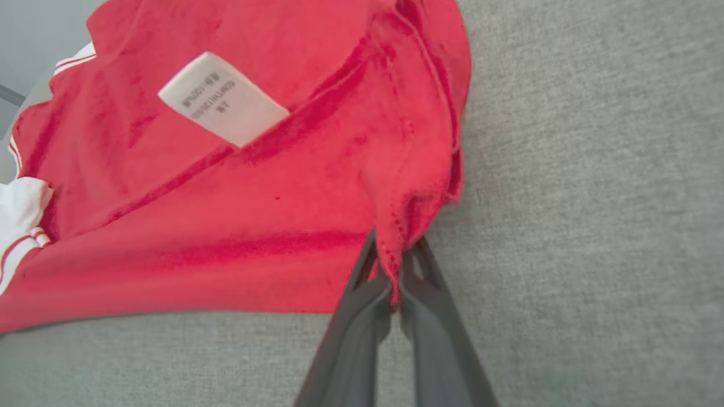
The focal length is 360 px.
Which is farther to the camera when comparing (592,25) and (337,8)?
(337,8)

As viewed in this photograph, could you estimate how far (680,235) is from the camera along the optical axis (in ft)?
0.269

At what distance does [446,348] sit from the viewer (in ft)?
0.213

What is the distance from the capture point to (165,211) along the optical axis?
0.178 metres

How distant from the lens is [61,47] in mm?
902

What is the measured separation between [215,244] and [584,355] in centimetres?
14.0

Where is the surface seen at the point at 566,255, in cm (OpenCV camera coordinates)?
(5.5, 1.4, 9.4)

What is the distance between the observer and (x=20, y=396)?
23.2 centimetres

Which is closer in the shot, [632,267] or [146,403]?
[632,267]

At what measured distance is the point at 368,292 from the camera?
0.081m

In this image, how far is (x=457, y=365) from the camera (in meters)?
0.062

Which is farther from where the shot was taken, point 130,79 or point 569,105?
point 130,79

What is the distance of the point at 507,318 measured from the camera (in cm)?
9.7

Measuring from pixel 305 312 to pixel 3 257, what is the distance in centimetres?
25.9

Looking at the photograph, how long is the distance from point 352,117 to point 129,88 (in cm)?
17.0

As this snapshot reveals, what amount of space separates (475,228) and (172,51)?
208 millimetres

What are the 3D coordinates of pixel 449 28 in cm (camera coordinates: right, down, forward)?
(3.2, -6.4, 12.9)

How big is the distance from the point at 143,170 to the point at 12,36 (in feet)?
3.438

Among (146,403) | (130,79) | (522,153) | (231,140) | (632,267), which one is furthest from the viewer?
(130,79)

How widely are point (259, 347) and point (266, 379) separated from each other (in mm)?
12

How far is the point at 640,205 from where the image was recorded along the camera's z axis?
0.088m

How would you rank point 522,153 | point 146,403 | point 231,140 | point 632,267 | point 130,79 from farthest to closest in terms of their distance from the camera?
1. point 130,79
2. point 146,403
3. point 231,140
4. point 522,153
5. point 632,267

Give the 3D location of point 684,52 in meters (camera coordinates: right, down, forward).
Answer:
(0.090, -0.042, 0.092)
